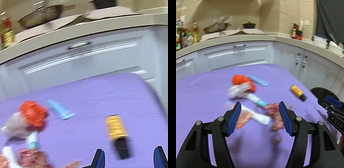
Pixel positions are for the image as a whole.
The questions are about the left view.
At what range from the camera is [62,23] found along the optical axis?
2.672ft

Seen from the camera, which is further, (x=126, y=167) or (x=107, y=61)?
(x=107, y=61)

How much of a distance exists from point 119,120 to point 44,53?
2.149 ft

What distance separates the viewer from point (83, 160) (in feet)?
0.651

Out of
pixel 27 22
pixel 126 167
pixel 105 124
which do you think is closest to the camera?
pixel 126 167

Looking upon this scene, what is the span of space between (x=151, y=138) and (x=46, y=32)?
0.747 m

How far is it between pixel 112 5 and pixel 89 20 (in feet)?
0.973

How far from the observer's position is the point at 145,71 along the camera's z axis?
2.895 ft

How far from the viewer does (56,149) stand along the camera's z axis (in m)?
0.235

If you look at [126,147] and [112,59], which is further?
[112,59]

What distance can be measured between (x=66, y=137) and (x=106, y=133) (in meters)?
0.067

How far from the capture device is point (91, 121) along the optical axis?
10.89 inches

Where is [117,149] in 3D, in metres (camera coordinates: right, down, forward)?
(0.038, 0.078, 0.182)

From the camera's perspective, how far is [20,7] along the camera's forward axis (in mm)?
1203

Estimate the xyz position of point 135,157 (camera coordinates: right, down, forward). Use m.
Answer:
(0.060, 0.089, 0.177)

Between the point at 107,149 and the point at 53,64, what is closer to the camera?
the point at 107,149

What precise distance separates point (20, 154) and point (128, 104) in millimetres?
208

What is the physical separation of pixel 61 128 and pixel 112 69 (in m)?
0.624

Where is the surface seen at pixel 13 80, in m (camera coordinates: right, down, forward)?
(-0.385, -0.034, 0.821)

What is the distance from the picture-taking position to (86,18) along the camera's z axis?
2.630 ft

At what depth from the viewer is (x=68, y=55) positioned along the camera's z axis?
0.813m

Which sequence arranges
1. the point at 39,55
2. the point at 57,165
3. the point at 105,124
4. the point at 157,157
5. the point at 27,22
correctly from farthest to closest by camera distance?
the point at 27,22 > the point at 39,55 > the point at 105,124 > the point at 57,165 > the point at 157,157

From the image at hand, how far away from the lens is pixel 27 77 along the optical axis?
826mm
